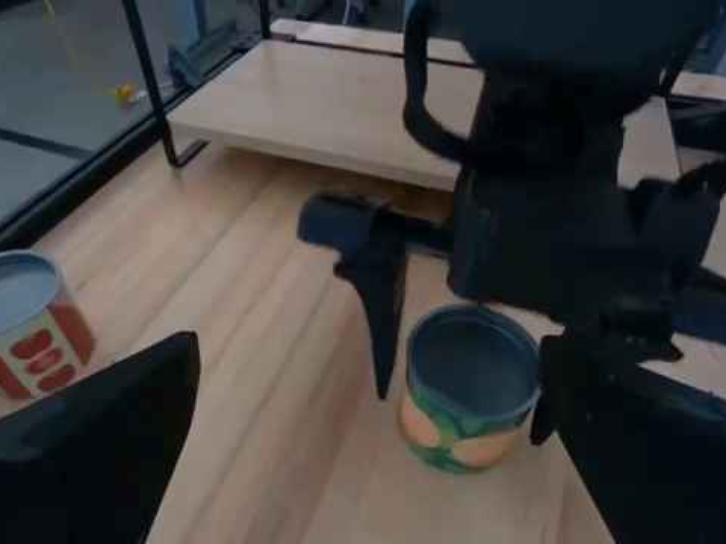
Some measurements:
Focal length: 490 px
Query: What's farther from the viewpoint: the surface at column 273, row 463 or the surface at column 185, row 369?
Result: surface at column 273, row 463
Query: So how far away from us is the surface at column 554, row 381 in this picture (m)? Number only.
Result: 0.104
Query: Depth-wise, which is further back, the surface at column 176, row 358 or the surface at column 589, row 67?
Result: surface at column 589, row 67
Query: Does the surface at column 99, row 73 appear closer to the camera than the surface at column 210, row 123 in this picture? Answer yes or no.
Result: No.
